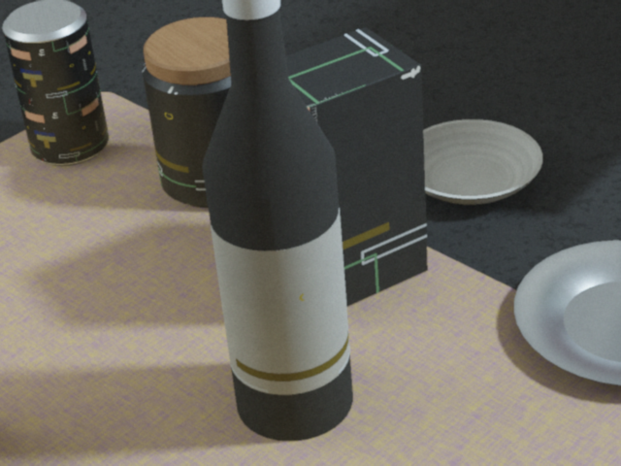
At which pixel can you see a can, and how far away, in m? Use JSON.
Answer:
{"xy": [56, 82], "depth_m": 1.108}

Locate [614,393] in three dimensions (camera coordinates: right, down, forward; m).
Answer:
(0.194, 0.102, 0.897)

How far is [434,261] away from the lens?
1.02m

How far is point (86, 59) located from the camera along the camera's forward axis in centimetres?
111.8

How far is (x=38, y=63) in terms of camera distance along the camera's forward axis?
3.600 ft

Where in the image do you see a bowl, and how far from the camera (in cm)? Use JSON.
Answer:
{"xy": [477, 160], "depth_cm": 111.4}

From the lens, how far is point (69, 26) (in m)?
1.09

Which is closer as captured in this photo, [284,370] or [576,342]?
[284,370]

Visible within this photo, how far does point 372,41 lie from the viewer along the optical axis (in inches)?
37.02

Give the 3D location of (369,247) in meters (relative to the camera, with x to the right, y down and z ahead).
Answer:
(0.040, 0.010, 0.968)

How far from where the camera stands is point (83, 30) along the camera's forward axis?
43.55 inches

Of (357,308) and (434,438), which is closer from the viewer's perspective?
(434,438)

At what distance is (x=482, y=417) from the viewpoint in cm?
88.9

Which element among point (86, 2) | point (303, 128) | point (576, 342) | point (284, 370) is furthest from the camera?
point (86, 2)

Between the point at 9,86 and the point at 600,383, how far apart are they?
2.064 feet

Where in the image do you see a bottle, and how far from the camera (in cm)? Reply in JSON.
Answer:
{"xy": [277, 240], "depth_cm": 79.1}

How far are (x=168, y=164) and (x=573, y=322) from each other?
334 mm

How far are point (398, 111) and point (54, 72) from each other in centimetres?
31.8

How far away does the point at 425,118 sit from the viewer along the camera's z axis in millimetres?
1177

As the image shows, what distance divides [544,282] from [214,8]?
0.53m
